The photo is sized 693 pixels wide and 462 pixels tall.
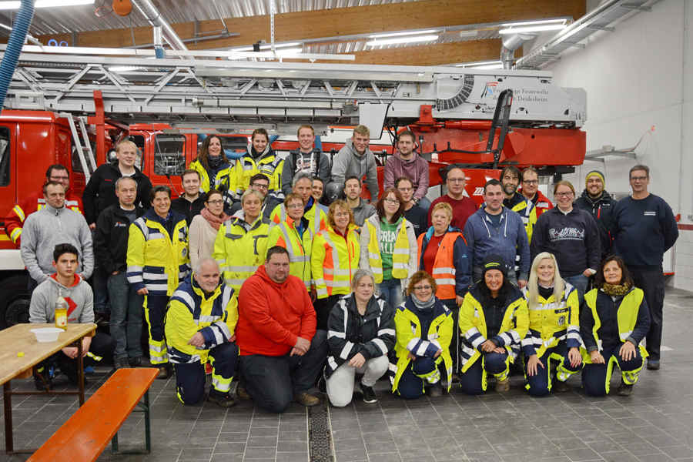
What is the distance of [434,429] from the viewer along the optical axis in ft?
13.2

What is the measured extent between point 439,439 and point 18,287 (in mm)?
4855

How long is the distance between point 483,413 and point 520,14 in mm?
10495

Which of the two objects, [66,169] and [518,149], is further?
[518,149]

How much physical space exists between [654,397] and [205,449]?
4049 millimetres

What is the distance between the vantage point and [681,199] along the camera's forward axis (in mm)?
10812

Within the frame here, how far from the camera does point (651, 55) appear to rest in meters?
11.8

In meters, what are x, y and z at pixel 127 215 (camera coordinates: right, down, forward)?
(-2.31, -0.16, 5.27)

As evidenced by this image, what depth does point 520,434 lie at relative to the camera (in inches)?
153

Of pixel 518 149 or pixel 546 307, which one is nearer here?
pixel 546 307

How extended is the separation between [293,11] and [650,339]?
10.4 m

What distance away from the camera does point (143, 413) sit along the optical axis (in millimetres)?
4270

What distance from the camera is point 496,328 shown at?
482cm

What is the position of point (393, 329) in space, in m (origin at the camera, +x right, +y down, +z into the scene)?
(0.44, 0.92, 4.67)

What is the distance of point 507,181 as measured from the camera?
5.80 m

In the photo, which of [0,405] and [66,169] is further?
[66,169]

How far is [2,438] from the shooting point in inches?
150

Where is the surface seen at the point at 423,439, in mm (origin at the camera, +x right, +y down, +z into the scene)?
(595, 1600, 3842)

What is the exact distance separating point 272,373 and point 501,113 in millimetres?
4902

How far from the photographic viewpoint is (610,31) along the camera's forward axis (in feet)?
44.4

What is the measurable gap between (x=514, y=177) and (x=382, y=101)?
2.11 m

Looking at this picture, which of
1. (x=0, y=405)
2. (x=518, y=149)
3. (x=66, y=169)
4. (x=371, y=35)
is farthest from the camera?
(x=371, y=35)

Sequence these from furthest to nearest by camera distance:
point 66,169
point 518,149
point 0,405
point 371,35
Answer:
point 371,35, point 518,149, point 66,169, point 0,405
